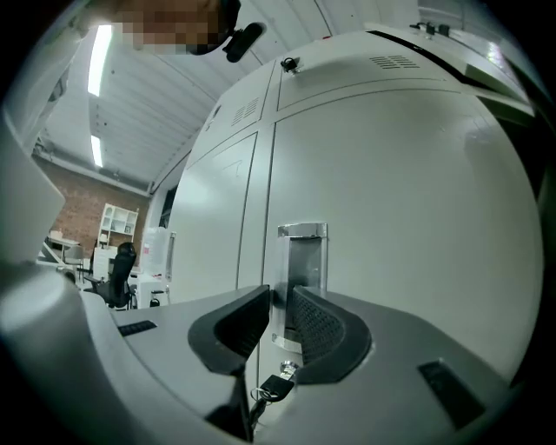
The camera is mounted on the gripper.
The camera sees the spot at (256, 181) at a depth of 14.2 cm.
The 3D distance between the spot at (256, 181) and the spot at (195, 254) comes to 14.0 cm.
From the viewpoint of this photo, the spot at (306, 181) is 11.0 cm away.
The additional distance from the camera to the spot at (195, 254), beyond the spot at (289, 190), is 5.7 cm.
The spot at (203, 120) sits 141.2 cm from the camera.
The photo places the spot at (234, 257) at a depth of 13.2 cm.
